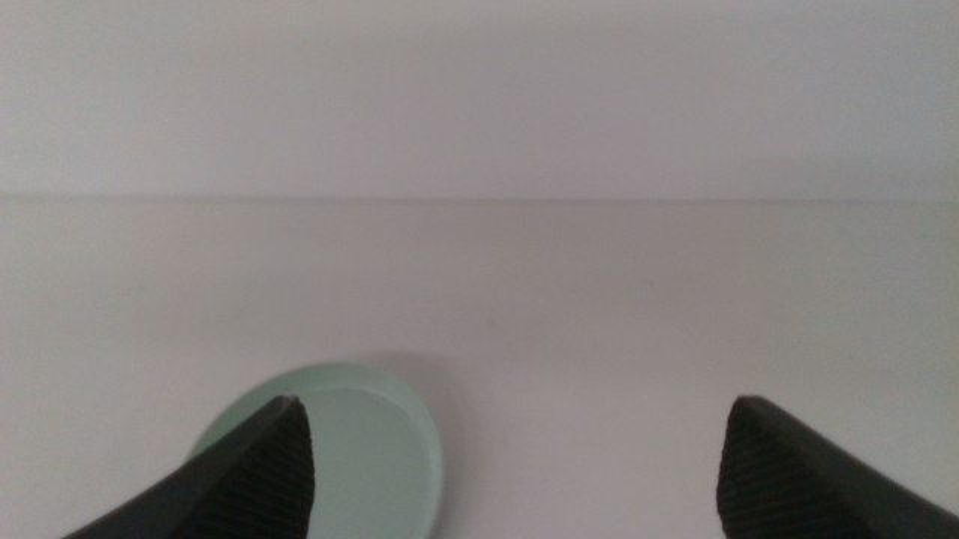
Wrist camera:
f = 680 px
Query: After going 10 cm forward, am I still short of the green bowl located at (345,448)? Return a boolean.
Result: true
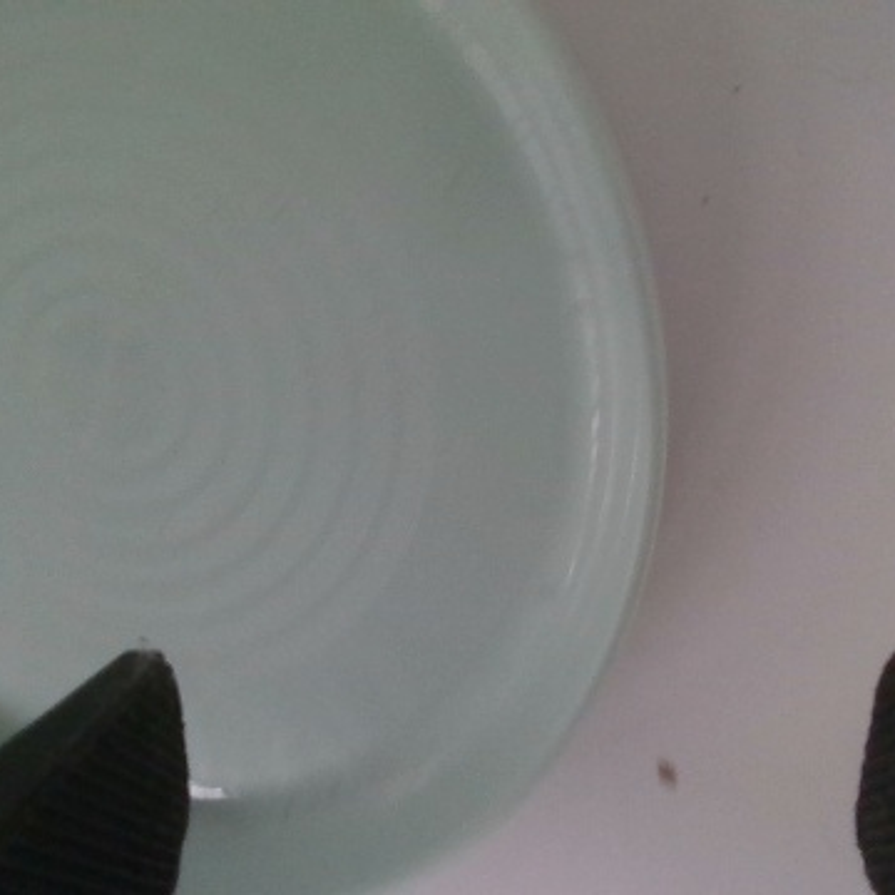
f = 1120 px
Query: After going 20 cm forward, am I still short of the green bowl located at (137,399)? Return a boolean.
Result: false
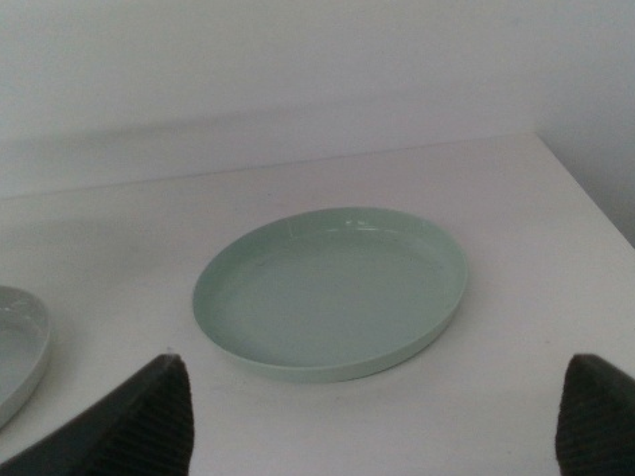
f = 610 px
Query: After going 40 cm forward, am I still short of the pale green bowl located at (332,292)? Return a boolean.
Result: false
